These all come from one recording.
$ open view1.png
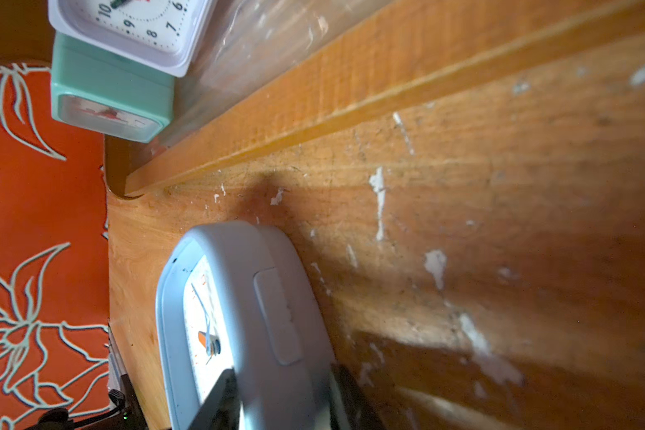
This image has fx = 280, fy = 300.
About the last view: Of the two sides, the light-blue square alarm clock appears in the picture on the left.
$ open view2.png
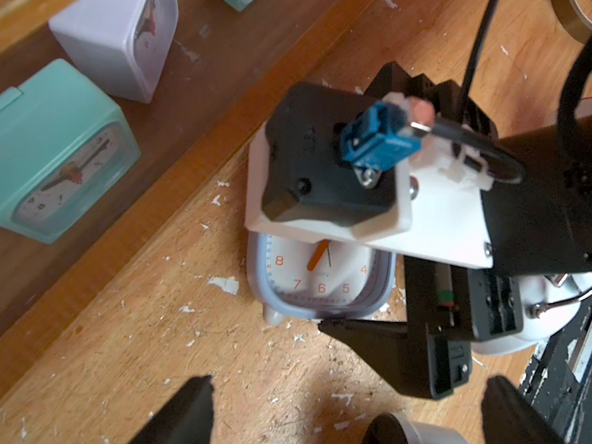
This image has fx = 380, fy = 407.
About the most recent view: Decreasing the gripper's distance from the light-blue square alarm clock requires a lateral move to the left.
